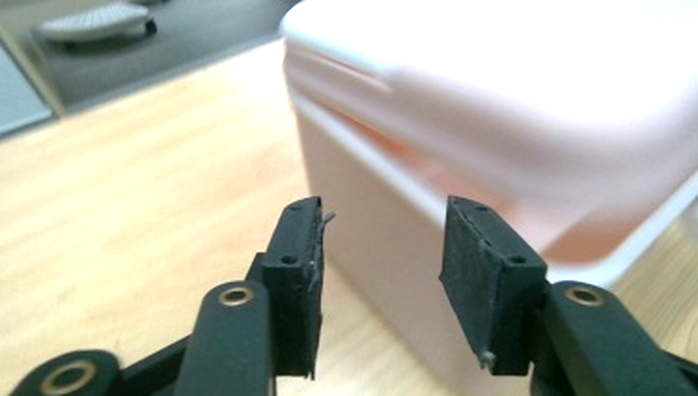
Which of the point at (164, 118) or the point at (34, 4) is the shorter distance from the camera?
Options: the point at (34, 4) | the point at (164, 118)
the point at (164, 118)
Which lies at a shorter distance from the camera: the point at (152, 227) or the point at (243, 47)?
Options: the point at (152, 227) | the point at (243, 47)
the point at (152, 227)
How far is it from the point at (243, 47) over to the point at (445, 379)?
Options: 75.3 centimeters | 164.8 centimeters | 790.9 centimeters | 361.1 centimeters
164.8 centimeters
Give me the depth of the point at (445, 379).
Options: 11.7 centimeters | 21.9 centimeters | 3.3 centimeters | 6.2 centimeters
21.9 centimeters
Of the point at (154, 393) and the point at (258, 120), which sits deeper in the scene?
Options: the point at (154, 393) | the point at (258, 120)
the point at (258, 120)
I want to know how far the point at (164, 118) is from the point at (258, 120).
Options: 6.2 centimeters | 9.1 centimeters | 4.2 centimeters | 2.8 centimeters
9.1 centimeters
